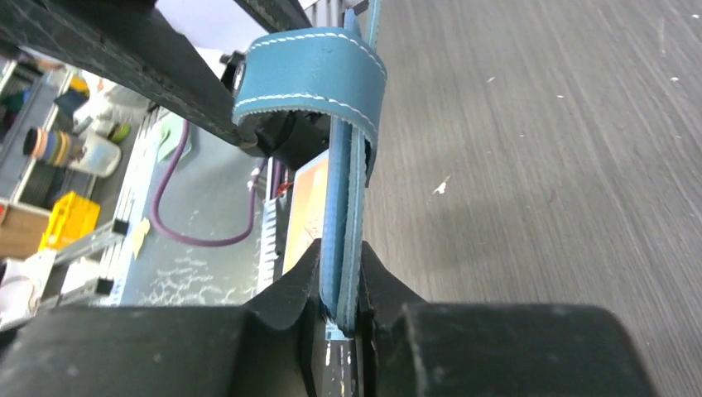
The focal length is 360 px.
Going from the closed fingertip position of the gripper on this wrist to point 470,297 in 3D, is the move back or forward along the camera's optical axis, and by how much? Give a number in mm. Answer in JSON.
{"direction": "forward", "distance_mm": 139}

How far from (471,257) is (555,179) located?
91 millimetres

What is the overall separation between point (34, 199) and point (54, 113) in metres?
0.78

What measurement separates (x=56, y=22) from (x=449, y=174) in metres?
0.30

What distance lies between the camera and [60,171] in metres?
3.37

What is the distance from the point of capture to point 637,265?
235 mm

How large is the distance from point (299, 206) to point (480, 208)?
178mm

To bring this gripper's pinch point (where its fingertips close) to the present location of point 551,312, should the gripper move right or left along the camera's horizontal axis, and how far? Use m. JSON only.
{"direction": "right", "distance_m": 0.022}

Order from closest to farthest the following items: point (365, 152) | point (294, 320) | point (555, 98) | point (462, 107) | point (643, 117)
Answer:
point (294, 320) < point (365, 152) < point (643, 117) < point (555, 98) < point (462, 107)

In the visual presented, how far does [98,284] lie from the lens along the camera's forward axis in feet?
2.05

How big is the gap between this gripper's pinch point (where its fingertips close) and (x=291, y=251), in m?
0.06

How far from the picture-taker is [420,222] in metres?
0.34

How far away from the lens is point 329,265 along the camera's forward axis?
8.6 centimetres

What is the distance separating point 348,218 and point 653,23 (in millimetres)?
353

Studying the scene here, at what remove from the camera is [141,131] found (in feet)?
2.81

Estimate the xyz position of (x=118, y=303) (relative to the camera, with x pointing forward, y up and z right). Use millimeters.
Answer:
(604, -172, -388)

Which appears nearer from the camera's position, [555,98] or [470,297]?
[470,297]

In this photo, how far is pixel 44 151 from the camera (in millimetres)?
2822

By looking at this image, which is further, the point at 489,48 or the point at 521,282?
the point at 489,48

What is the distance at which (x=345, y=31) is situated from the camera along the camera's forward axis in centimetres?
7.9

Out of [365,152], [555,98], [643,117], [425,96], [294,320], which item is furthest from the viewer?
[425,96]

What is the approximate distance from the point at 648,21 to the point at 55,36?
15.40 inches

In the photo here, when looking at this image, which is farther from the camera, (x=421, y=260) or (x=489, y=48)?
(x=489, y=48)

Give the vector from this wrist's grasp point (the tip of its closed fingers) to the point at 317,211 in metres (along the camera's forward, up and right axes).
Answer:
(0.037, 0.014, -0.012)

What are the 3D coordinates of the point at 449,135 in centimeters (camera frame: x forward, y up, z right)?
(35.8, 6.8, 10.2)

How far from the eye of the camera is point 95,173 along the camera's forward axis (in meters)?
3.16

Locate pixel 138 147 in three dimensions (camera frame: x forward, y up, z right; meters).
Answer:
(0.819, 0.128, -0.479)
